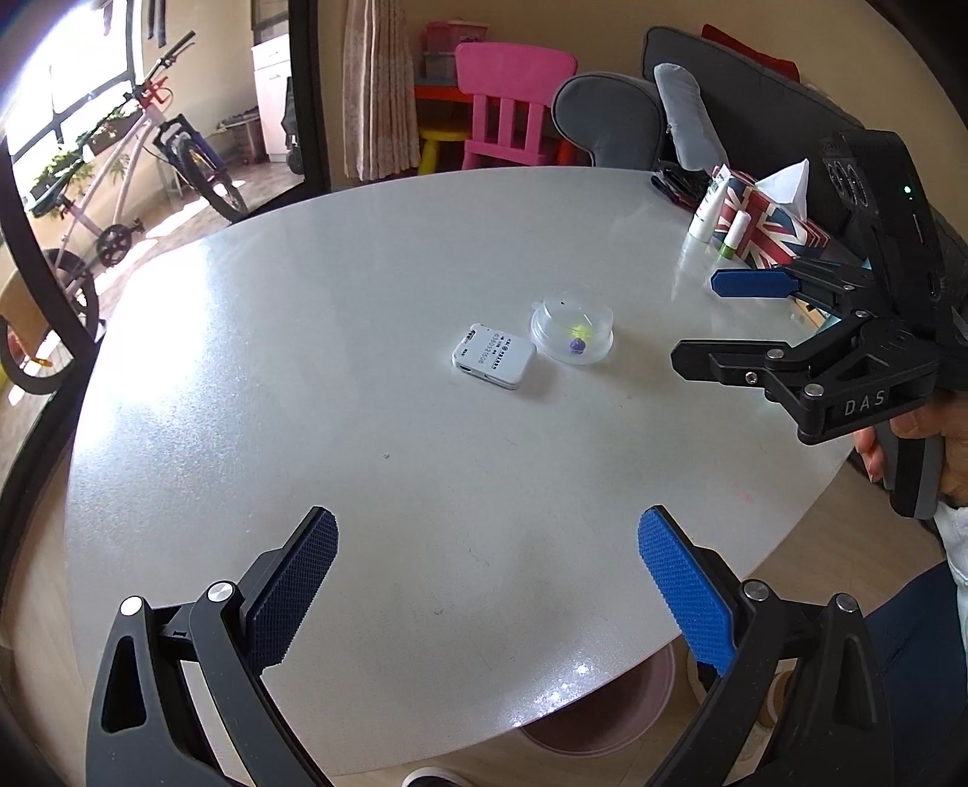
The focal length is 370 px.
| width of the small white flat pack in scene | 4.6 centimetres |
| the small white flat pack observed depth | 23.0 centimetres |
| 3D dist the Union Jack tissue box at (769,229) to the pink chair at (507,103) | 90.7 centimetres |
